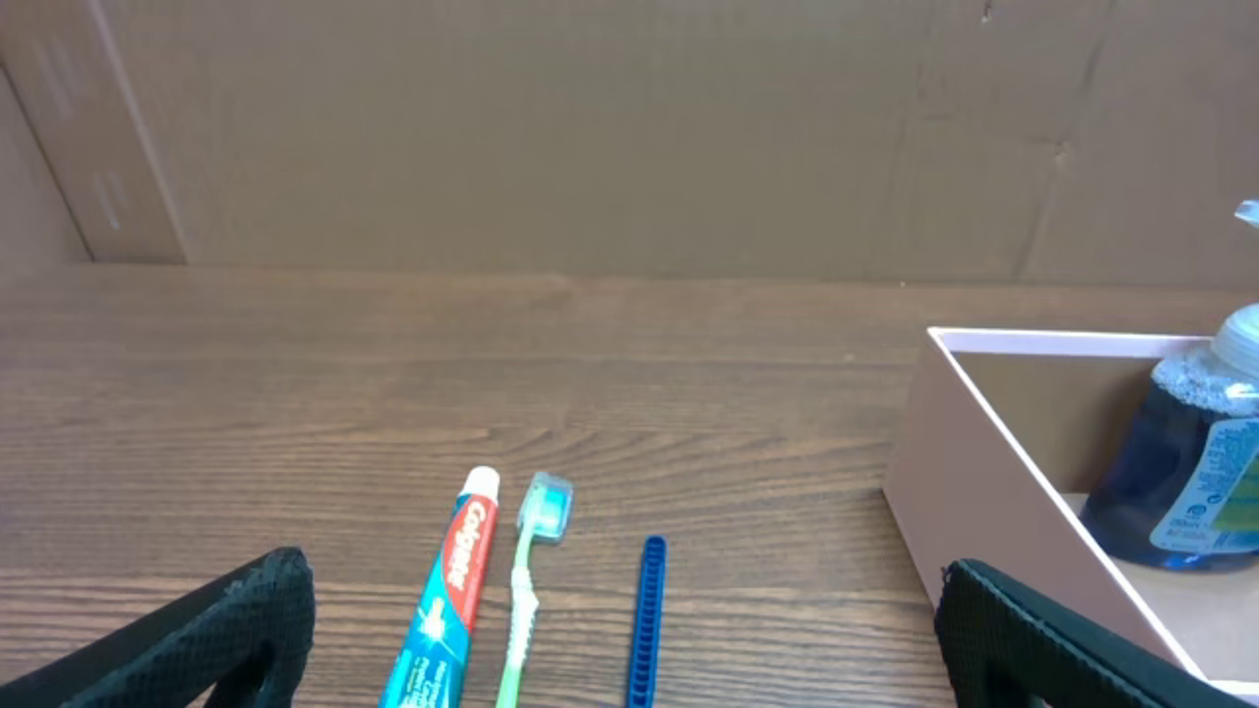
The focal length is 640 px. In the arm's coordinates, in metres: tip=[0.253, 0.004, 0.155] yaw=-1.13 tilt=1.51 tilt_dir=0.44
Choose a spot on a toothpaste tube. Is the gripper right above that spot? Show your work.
Toothpaste tube: at (425, 679)
Going straight down, the gripper lands: below the picture
Error right in the picture ≈ -0.072 m
Error up in the picture ≈ 0.084 m
Picture right, in the arm's axes = (cos(yaw), sin(yaw)) = (cos(-1.13), sin(-1.13)) = (0.427, -0.904)
Picture up, in the arm's axes = (-sin(yaw), cos(yaw)) = (0.904, 0.427)
Move = error right * picture right + error up * picture up = -0.072 * (0.427, -0.904) + 0.084 * (0.904, 0.427) = (0.045, 0.101) m
New position = tip + move = (0.253, 0.004) + (0.045, 0.101) = (0.298, 0.105) m
Distance to move = sqrt(0.045^2 + 0.101^2) = 0.111 m
Lined up (within 0.02 m)? 0.111 >= 0.02, so no
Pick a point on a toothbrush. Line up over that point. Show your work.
Toothbrush: at (547, 498)
Going straight down, the gripper lands: below the picture
Error right in the picture ≈ -0.038 m
Error up in the picture ≈ 0.187 m
Picture right, in the arm's axes = (cos(yaw), sin(yaw)) = (cos(-1.13), sin(-1.13)) = (0.427, -0.904)
Picture up, in the arm's axes = (-sin(yaw), cos(yaw)) = (0.904, 0.427)
Move = error right * picture right + error up * picture up = -0.038 * (0.427, -0.904) + 0.187 * (0.904, 0.427) = (0.153, 0.114) m
New position = tip + move = (0.253, 0.004) + (0.153, 0.114) = (0.406, 0.118) m
Distance to move = sqrt(0.153^2 + 0.114^2) = 0.191 m
Lined up to begin with (within 0.02 m)? 0.191 >= 0.02, so no
